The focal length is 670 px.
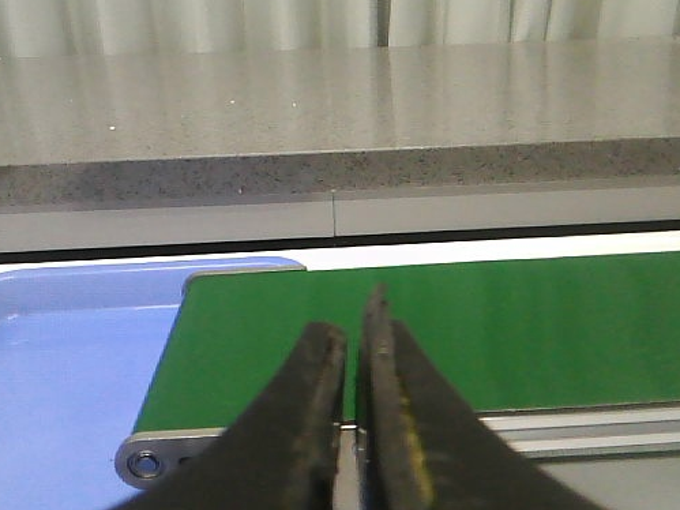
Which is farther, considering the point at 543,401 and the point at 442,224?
the point at 442,224

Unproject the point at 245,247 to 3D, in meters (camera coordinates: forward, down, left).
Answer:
(0.644, -0.007, 0.090)

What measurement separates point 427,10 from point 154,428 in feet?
3.240

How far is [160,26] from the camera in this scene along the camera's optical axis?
1.140 m

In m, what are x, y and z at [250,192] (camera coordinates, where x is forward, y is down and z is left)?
(0.612, -0.057, 0.082)

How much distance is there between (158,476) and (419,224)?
1.210ft

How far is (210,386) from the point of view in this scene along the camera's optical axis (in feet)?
1.129

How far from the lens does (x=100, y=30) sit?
1112 millimetres

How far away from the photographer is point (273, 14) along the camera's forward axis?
3.651 ft

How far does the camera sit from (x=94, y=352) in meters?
0.493

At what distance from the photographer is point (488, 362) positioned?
349 millimetres

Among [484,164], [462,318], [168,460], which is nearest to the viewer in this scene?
[168,460]

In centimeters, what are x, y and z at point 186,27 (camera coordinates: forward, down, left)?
(112.1, -38.5, 26.1)

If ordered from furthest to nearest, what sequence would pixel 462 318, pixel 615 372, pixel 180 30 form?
pixel 180 30, pixel 462 318, pixel 615 372

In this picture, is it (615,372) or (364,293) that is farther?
(364,293)

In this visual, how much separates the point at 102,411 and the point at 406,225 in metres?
0.315

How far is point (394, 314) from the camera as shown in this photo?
40.6 centimetres

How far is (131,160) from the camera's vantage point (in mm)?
593

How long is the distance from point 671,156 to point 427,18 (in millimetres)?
647

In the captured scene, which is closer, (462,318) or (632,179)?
(462,318)

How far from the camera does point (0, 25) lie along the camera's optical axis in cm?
111.3

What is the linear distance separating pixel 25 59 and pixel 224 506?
1.227 metres

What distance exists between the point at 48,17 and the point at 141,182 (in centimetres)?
68.3
